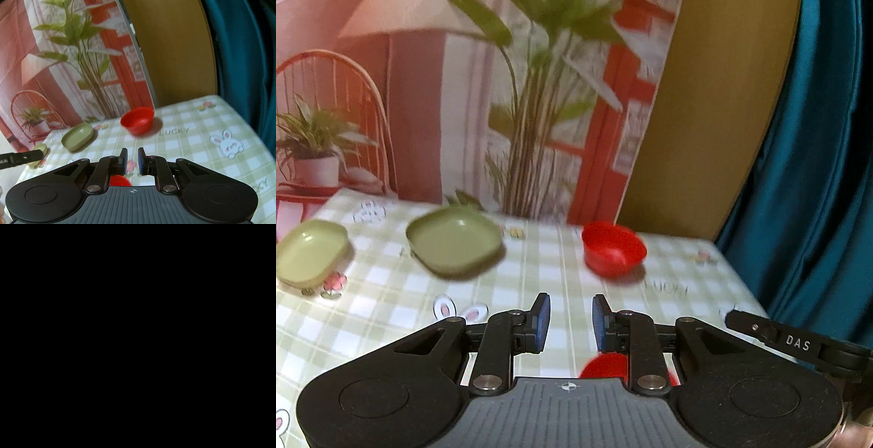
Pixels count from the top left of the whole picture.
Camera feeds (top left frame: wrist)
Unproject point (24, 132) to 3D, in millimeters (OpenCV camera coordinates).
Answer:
(-812, 98, 712)

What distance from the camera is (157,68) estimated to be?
0.493 meters

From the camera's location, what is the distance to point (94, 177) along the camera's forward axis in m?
0.067

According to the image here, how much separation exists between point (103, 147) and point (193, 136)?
11.42 inches

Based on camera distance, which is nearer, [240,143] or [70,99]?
[240,143]

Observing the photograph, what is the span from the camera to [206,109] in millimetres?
408

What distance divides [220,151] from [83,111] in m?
0.621

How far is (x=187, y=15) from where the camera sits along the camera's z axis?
336mm

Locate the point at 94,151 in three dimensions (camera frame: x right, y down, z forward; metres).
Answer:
(-0.132, 0.110, 0.427)

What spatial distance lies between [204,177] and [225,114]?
0.396 metres

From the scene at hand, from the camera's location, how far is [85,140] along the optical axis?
1.510ft

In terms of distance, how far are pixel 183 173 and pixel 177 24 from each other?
1.711 ft

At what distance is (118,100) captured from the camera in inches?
22.62

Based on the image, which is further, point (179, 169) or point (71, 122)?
point (71, 122)

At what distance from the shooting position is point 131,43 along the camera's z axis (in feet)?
1.386

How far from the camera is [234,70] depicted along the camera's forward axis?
33.1 centimetres
